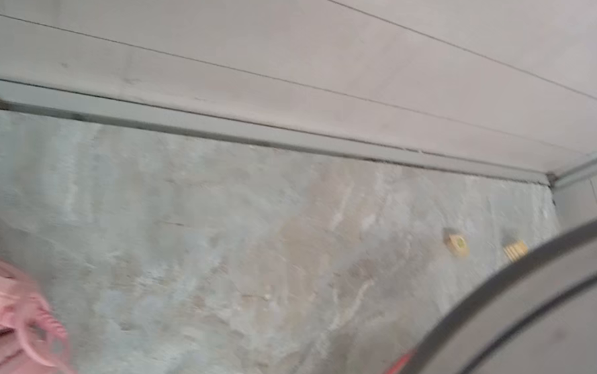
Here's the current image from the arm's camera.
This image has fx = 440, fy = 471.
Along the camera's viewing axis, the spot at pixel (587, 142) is 0.743 meters out.
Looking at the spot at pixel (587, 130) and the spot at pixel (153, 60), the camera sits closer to the spot at pixel (153, 60).
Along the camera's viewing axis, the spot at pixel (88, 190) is 0.452 meters out.
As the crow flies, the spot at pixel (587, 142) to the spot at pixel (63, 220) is 0.803 meters.
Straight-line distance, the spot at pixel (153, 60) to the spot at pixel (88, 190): 0.134 meters.
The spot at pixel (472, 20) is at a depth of 0.439 meters.
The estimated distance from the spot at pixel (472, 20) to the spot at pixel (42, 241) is 0.451 meters.
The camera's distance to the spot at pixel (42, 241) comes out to 0.422 meters.
